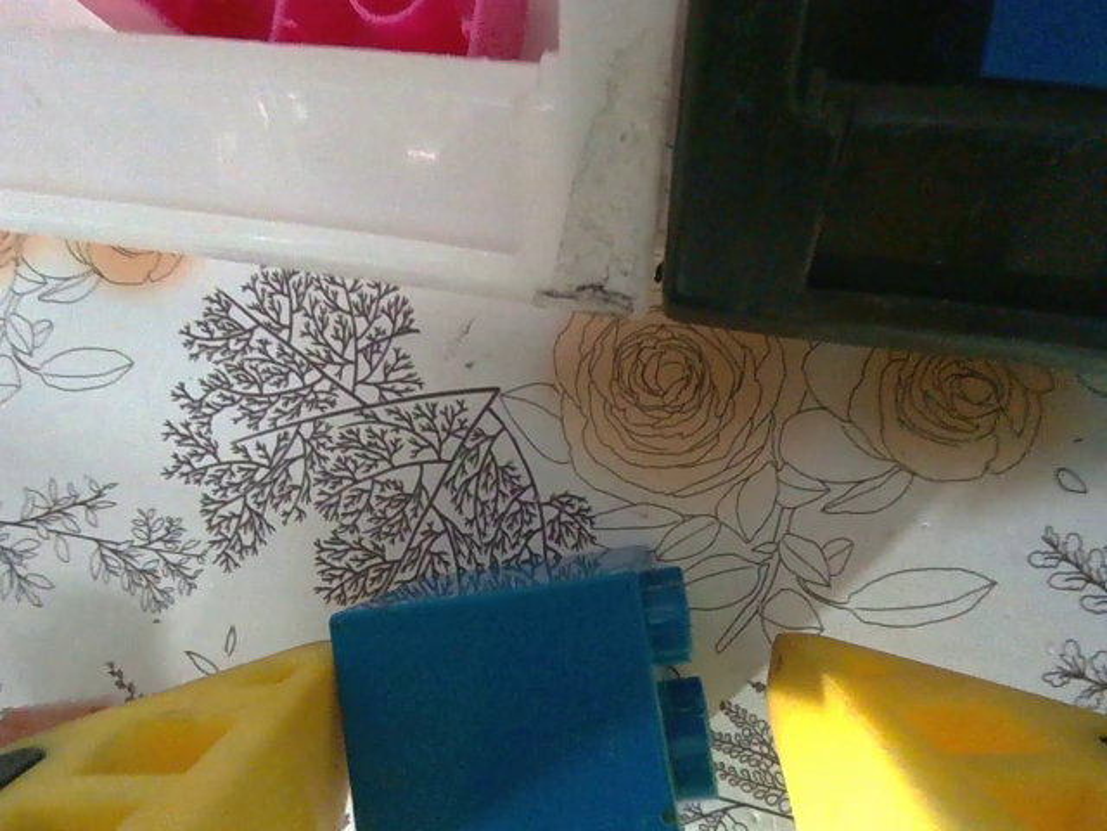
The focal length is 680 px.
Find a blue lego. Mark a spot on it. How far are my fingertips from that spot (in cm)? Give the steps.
Where the fingertips would meet: pixel (567, 672), depth ≈ 9.3 cm
Blue lego: pixel (509, 708), depth ≈ 7.7 cm
Forward = object depth − fingertip depth = 7.7 − 9.3 = -1.6 cm
Right of the fingertips ≈ -0.7 cm
Down from the fingertips ≈ -0.2 cm
Total distance = √(forward² + right² + down²) = √((-1.6)² + (-0.7)² + (-0.2)²) = 1.8 cm
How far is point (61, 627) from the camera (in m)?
0.124
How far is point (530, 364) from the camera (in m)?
0.113
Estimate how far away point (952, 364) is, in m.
0.102
